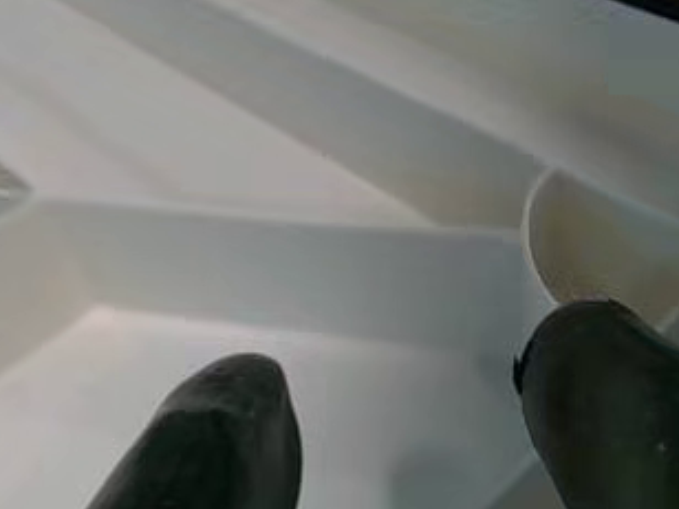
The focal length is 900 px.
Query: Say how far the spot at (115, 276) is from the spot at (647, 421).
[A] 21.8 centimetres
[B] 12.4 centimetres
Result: [B]
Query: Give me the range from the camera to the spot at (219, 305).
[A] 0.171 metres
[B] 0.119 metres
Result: [A]
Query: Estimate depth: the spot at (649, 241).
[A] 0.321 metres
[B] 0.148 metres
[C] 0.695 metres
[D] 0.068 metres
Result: [B]
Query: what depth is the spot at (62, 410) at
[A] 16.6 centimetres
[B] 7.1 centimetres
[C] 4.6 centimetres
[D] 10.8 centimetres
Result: [A]
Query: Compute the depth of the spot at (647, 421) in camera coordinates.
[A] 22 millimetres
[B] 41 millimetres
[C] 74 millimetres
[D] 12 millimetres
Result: [C]
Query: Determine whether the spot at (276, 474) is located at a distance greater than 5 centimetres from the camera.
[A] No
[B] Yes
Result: [B]
